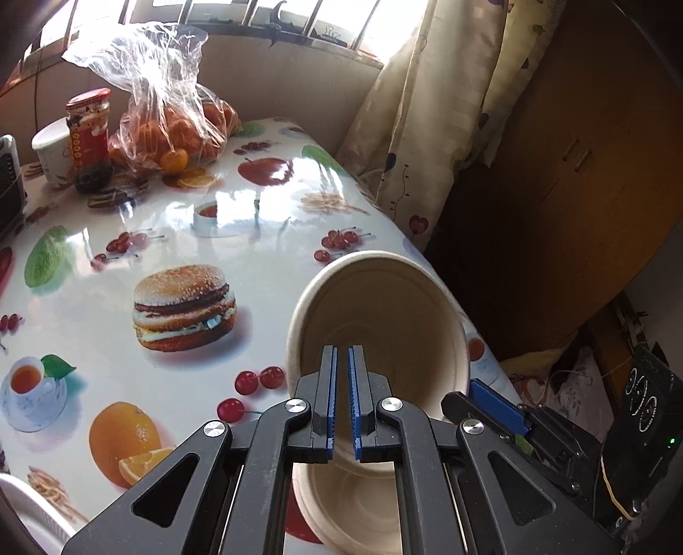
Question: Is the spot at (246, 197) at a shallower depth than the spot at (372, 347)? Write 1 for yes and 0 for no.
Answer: 0

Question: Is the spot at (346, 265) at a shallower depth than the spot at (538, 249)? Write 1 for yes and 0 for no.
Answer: 1

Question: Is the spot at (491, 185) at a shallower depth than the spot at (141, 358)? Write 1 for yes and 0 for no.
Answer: 0

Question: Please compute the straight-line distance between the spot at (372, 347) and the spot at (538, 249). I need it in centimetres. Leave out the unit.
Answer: 81.2

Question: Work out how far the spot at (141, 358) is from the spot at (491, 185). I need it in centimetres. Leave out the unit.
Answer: 98.4

